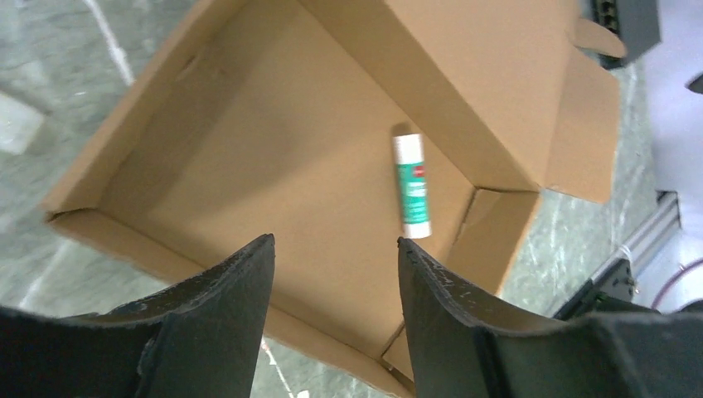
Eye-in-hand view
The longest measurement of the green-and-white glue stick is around 3.2 in.
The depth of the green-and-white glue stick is 10.6 in.
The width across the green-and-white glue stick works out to 0.8 in.
